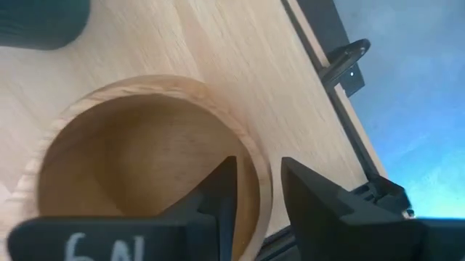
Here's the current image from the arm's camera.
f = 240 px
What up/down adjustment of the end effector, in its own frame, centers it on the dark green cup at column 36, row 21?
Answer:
65mm up.
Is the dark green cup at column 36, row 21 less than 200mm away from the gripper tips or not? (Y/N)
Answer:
Y.
